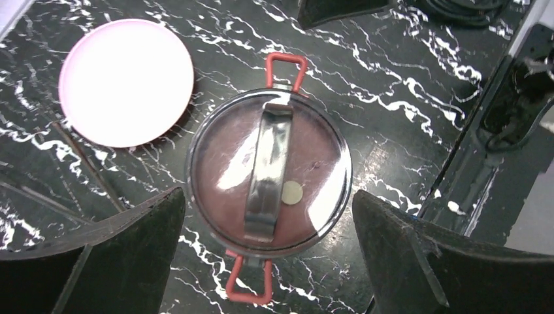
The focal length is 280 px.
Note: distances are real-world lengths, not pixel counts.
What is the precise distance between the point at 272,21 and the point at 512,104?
15.47 inches

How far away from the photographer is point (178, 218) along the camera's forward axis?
14.2 cm

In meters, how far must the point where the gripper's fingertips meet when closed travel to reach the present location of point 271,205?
0.049

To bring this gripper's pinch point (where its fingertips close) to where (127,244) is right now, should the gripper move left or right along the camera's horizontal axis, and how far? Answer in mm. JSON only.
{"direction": "left", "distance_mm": 44}

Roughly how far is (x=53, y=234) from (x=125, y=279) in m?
0.425

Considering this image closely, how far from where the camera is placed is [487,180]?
41.7 centimetres

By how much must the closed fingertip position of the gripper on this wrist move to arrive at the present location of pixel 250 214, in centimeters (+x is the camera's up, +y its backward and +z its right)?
(-2.1, -5.2, -1.3)

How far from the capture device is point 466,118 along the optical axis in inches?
16.96

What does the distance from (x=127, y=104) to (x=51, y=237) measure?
0.223 meters

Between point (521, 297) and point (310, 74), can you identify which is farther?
point (310, 74)

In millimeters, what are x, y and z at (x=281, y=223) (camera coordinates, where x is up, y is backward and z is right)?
(-54, -240, 8)

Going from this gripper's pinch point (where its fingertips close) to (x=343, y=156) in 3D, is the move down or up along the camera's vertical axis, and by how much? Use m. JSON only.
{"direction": "up", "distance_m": 0.021}

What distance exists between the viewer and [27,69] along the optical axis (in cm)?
44.7

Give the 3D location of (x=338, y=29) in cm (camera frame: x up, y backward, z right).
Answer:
(20.9, -45.3, 10.8)

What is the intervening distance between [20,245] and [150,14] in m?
0.404

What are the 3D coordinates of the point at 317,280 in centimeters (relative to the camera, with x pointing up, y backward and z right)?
(-17.1, -39.7, 6.4)

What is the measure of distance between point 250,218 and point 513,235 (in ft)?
1.386

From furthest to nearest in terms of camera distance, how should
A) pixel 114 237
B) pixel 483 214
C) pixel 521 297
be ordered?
pixel 483 214 > pixel 114 237 > pixel 521 297

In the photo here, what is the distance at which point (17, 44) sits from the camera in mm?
454

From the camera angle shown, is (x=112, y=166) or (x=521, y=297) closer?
(x=521, y=297)

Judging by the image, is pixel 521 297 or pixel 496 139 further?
pixel 496 139

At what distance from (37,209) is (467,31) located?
0.723 meters

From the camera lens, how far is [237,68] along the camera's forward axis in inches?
17.51

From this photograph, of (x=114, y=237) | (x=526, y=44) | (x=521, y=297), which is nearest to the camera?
(x=521, y=297)

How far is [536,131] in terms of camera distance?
1.401 ft

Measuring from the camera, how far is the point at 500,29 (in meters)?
0.452

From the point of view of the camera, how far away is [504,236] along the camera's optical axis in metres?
0.404
